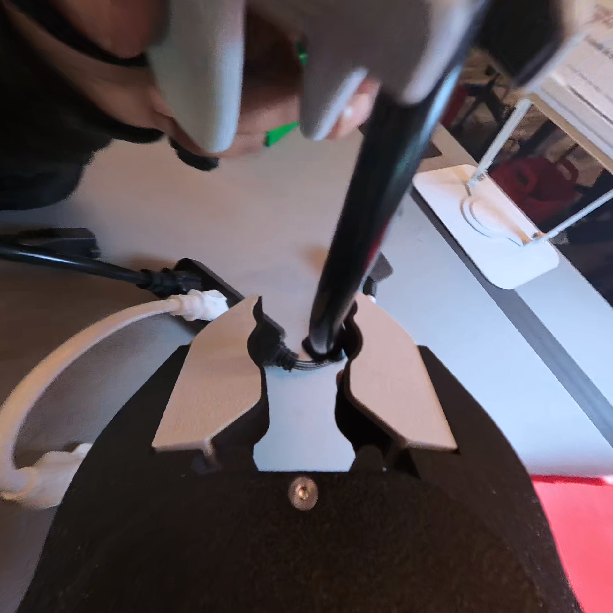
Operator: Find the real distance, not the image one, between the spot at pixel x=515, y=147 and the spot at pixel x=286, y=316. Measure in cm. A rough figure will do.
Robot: Approx. 271 cm
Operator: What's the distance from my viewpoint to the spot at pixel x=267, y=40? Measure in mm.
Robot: Approx. 85 mm
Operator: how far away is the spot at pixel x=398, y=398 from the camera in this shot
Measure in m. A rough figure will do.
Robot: Approx. 0.07 m
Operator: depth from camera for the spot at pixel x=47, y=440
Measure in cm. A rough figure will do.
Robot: Approx. 19 cm
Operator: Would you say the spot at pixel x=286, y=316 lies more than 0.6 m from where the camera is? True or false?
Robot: False
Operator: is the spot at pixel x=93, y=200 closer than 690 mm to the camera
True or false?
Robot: True
